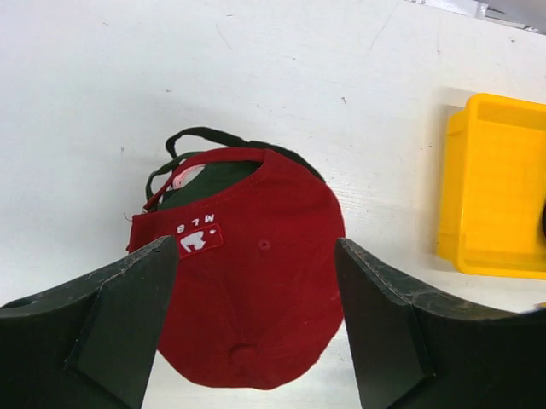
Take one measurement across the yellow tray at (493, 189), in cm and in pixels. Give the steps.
Actual size ≈ 24.6 cm
Edge pixels: (490, 274), (502, 97)
Apparent size = √((502 − 490)² + (274 − 97)²) = 177 px
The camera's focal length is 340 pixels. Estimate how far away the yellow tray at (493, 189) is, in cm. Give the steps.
Distance from the camera = focal length × actual size ÷ apparent size = 340 × 24.6 ÷ 177 = 47.3 cm
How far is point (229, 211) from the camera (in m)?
0.23
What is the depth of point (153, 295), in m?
0.12
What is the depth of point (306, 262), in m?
0.24
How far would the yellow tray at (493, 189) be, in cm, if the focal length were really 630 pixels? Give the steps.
Distance from the camera = focal length × actual size ÷ apparent size = 630 × 24.6 ÷ 177 = 87.6 cm
